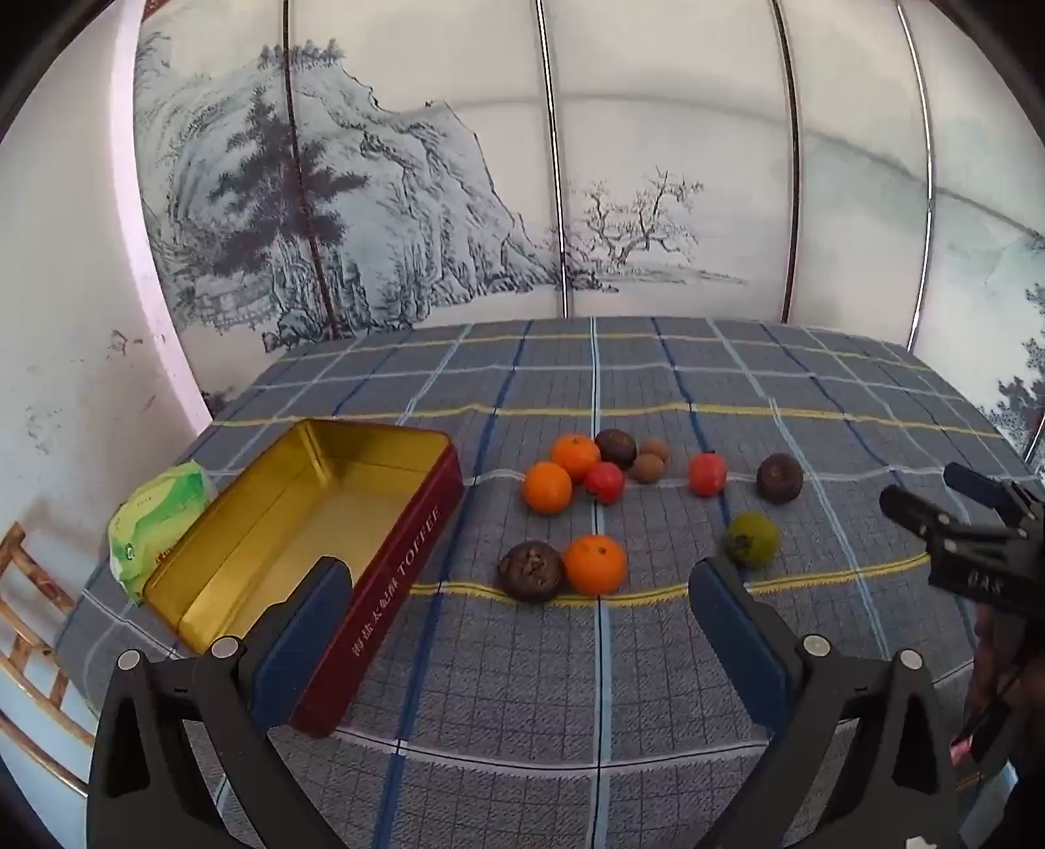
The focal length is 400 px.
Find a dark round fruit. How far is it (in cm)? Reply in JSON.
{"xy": [531, 573], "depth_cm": 22.2}
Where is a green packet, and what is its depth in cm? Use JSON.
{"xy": [190, 490], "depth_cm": 25.9}
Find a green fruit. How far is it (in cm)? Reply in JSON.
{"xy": [752, 537], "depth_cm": 21.2}
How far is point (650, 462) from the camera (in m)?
0.298
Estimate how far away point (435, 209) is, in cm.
65.1
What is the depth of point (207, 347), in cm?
76.8
